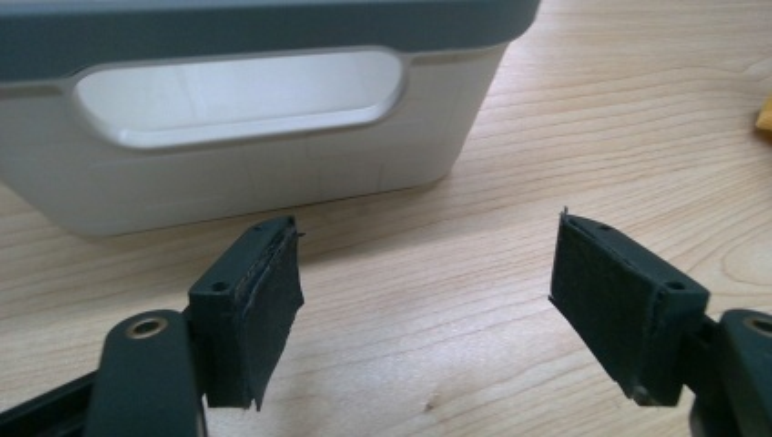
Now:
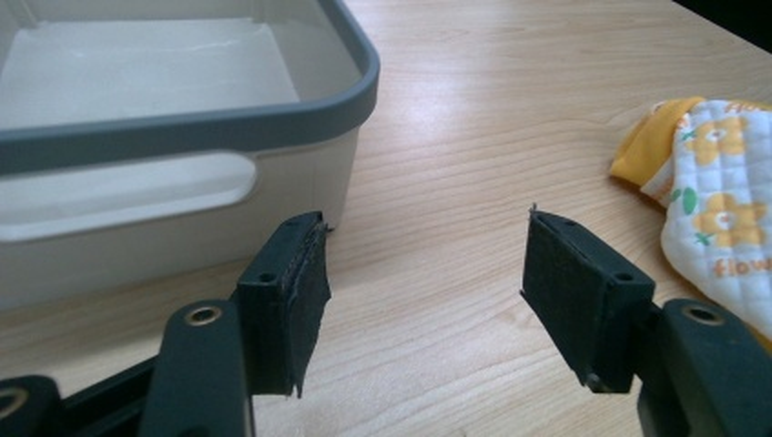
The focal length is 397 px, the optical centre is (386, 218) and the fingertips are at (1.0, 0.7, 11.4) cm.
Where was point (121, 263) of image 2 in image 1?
[236, 188]
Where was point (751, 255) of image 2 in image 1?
out of view
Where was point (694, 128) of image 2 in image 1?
out of view
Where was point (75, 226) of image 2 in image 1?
[201, 137]
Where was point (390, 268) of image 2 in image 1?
[513, 217]
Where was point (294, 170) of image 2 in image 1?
[439, 86]
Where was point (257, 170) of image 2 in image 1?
[402, 81]
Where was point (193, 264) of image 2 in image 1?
[306, 198]
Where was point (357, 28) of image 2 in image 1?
out of view
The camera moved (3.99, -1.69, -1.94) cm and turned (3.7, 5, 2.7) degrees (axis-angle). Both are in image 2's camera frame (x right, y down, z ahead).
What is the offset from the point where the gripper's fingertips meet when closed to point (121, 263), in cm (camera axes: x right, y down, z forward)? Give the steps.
Match in image 1: (236, 188)
Lens distortion: small
Corrected for the turn = (236, 188) rotated by (-3.7, -5, -2.7) degrees = (195, 221)
Shift in x = 195 - 121 = 74 px
Pixels from centre = 195 - 386 = -191 px
Depth = (focal length * move right - pixels from centre * move ahead) / shift = (397 * 3.99 - (-191) * (-1.94)) / 74 = (1584.03 - 370.54) / 74 = 1213.49 / 74 = 16.4 cm
Right of the camera ~ -11.1 cm
Down from the camera ~ 1.8 cm
Offset = (right, down, depth) - fingertips = (-11.1, 1.8, 16.4) - (1.0, 0.7, 11.4) = (-12.1, 1.1, 5.0) cm
Between the fingers? no
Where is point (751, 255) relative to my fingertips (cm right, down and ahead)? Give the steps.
Match in image 1: out of view, so can't triangulate
Estimated depth ~ 19.1 cm
Right of the camera ~ 17.8 cm
Down from the camera ~ 1.8 cm
Offset = (right, down, depth) - fingertips = (17.8, 1.8, 19.1) - (1.0, 0.7, 11.4) = (16.8, 1.1, 7.7) cm
Between the fingers? no
